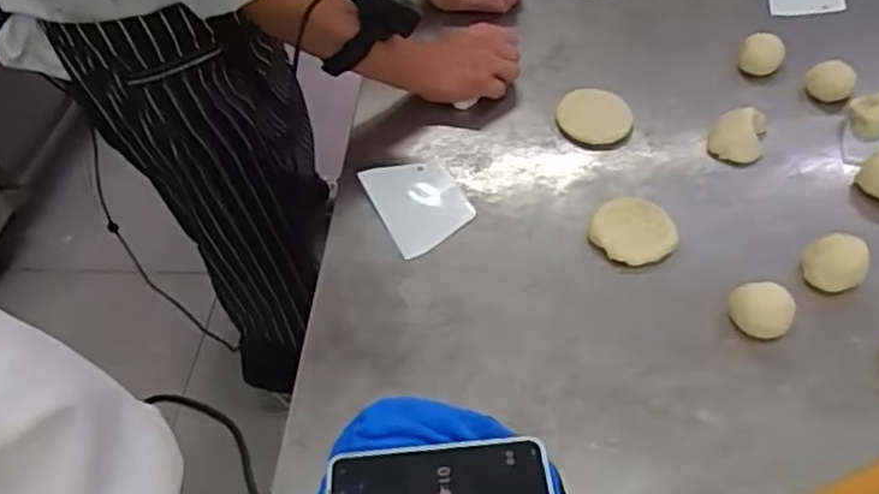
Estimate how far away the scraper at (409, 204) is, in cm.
73.5
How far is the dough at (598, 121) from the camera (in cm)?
79.8
